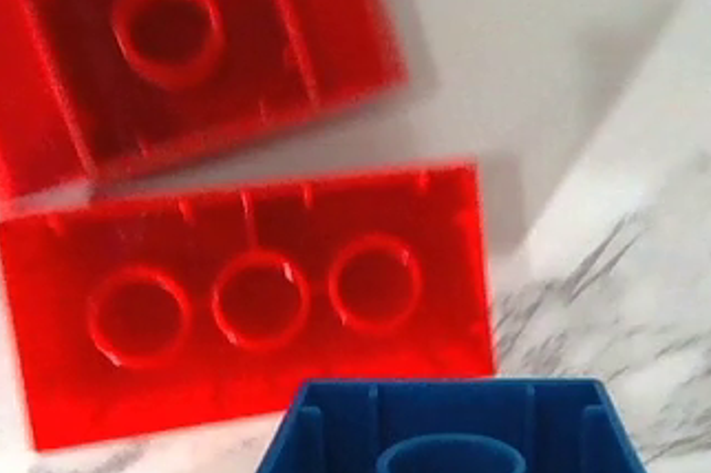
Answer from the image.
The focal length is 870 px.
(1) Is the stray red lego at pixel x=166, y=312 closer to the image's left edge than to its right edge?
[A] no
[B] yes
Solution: [B]
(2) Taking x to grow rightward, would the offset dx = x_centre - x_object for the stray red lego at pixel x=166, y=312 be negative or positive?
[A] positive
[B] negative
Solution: [A]
